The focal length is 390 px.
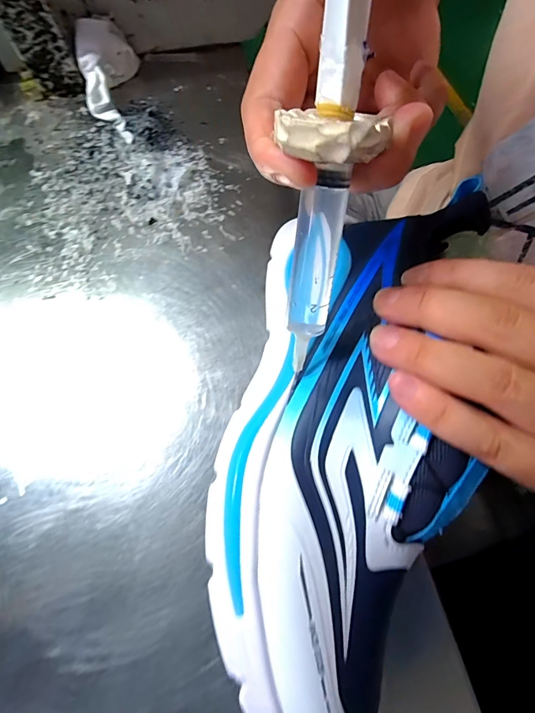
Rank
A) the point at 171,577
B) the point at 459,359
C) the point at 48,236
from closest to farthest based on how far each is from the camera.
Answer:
the point at 459,359, the point at 171,577, the point at 48,236

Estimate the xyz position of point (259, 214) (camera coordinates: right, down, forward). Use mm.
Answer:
(-6, -115, 293)

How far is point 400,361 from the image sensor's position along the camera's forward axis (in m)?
0.154

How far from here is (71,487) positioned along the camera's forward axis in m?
0.241

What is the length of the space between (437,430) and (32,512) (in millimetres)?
220

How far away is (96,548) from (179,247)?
19.2 centimetres

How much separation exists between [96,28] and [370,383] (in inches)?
14.45

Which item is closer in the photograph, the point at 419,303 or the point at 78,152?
the point at 419,303

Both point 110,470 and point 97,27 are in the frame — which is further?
point 97,27

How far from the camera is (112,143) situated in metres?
0.307

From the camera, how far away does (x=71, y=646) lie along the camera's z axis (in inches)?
8.64

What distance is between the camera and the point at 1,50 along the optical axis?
313mm

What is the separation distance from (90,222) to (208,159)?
0.355ft

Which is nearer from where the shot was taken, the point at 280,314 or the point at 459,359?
the point at 459,359

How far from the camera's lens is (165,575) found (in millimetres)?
229

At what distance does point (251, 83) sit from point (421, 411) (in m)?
0.137

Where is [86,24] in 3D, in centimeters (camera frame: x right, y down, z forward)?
(-15.1, -27.7, 28.6)

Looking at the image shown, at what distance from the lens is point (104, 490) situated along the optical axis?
24.0 centimetres

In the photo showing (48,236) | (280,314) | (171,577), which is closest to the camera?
(280,314)

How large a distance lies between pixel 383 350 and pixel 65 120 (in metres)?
0.347

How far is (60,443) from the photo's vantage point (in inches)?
9.80

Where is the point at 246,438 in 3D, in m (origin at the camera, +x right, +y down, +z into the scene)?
(-0.008, 0.031, 0.166)

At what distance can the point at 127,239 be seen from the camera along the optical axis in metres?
0.286
